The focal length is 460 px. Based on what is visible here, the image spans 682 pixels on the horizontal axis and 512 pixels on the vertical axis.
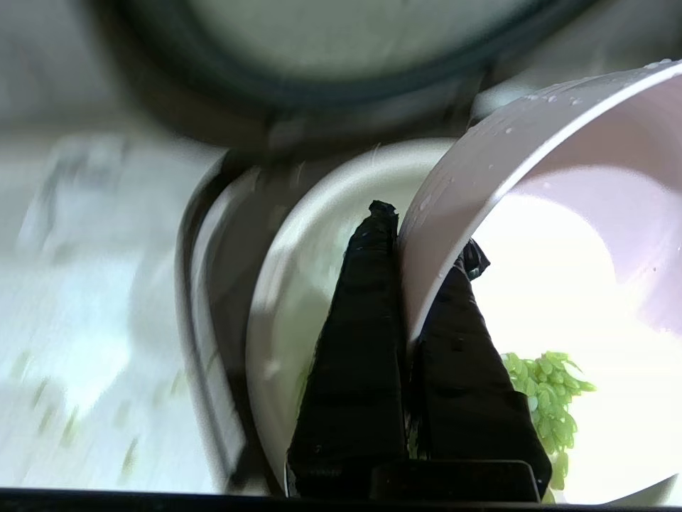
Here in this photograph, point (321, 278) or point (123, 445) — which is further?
point (123, 445)

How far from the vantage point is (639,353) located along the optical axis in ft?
0.528

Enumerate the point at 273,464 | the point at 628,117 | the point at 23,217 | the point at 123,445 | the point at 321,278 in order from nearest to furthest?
1. the point at 628,117
2. the point at 273,464
3. the point at 321,278
4. the point at 123,445
5. the point at 23,217

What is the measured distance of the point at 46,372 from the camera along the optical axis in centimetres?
38.0

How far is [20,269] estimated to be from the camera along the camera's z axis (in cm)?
42.6

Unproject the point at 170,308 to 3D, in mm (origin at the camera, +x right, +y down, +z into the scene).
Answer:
(-150, 46, 413)

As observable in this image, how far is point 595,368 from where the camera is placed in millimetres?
164

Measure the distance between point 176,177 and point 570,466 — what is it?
17.15 inches

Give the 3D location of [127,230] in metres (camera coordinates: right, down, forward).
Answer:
(-0.203, -0.025, 0.445)

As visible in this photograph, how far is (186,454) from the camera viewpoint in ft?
1.173

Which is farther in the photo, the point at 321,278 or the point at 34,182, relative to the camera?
the point at 34,182

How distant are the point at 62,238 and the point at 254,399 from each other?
0.314m

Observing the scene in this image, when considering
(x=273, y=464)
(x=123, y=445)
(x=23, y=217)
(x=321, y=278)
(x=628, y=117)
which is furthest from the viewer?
(x=23, y=217)

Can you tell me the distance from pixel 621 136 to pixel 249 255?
20.7 centimetres

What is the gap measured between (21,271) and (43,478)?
187 millimetres

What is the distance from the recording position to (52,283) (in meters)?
0.422

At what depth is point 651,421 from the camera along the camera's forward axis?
151mm

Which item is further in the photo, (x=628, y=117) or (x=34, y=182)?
(x=34, y=182)

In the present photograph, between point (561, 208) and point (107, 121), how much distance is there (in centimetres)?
45.2

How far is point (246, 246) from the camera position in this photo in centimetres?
29.0

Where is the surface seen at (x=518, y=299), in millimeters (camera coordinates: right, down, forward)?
(64, 15, 165)

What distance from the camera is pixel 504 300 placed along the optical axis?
16.5 centimetres

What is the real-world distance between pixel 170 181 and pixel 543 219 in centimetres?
40.6
